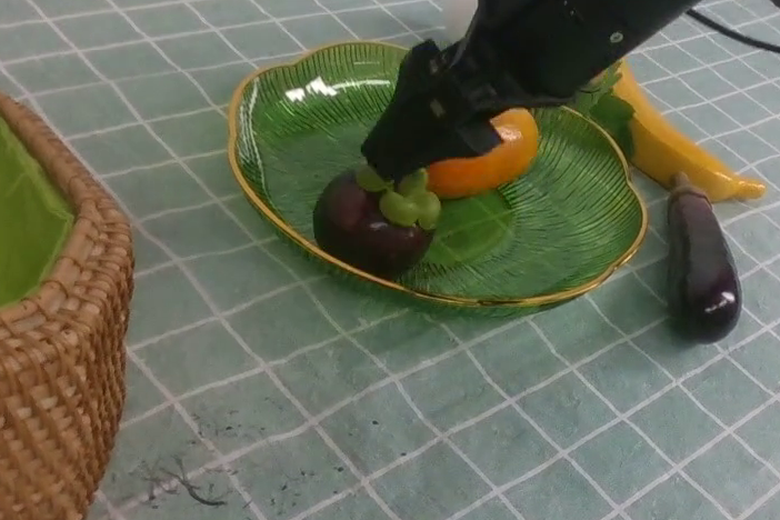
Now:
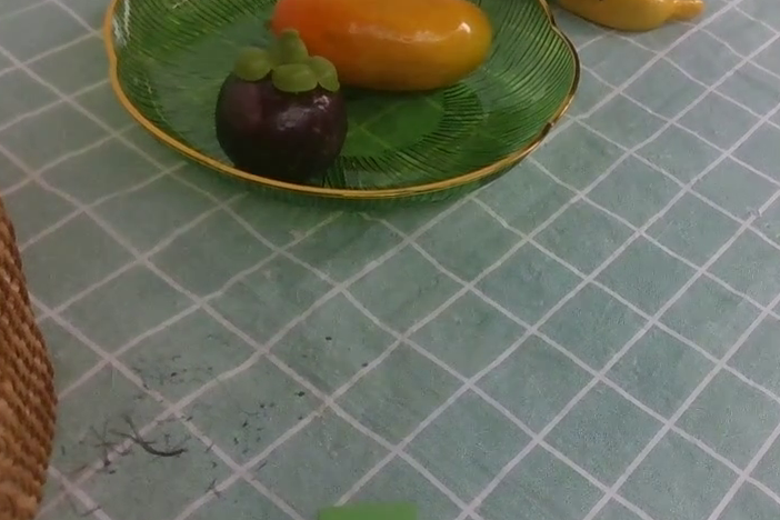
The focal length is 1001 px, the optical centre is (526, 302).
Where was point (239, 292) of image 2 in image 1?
[301, 364]
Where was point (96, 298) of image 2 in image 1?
[170, 343]
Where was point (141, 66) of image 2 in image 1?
[254, 145]
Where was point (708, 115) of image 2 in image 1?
[755, 289]
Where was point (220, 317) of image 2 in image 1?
[280, 383]
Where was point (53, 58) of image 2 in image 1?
[174, 122]
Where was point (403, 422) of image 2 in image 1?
[430, 515]
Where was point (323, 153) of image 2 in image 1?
[403, 254]
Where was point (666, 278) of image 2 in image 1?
[694, 431]
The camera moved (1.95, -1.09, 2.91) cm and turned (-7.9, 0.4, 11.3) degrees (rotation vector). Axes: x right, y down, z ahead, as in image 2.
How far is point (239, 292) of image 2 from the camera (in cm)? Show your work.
Match in image 1: (301, 364)
Lens distortion: small
Without the rotation = (301, 364) rotated by (7.9, -0.4, -11.3) degrees = (297, 270)
Shift in x = 297 - 239 = 58 px
Pixels from centre = 297 - 526 = -229 px
Depth = (focal length * move right - pixels from centre * move ahead) / shift = (1001 * 1.95 - (-229) * 2.91) / 58 = (1951.95 - (-666.39)) / 58 = 2618.34 / 58 = 45.1 cm
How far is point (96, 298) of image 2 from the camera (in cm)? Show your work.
Match in image 1: (170, 343)
Lens distortion: small
Without the rotation = (170, 343) rotated by (7.9, -0.4, -11.3) degrees = (164, 275)
Shift in x = 164 - 96 = 68 px
Pixels from centre = 164 - 526 = -362 px
Depth = (focal length * move right - pixels from centre * move ahead) / shift = (1001 * 1.95 - (-362) * 2.91) / 68 = (1951.95 - (-1053.42)) / 68 = 3005.37 / 68 = 44.2 cm
